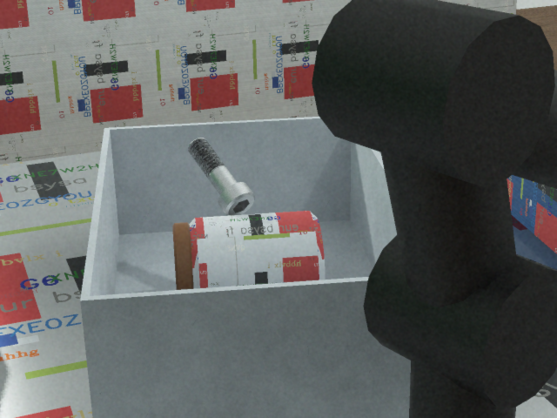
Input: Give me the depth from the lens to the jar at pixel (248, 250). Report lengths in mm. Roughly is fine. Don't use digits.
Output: eight hundred fifty-four millimetres
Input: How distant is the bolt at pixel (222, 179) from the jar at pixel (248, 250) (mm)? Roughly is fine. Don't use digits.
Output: eighty-two millimetres
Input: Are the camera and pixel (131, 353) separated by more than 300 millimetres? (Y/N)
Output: Y
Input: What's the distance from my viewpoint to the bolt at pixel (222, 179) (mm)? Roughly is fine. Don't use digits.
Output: nine hundred three millimetres
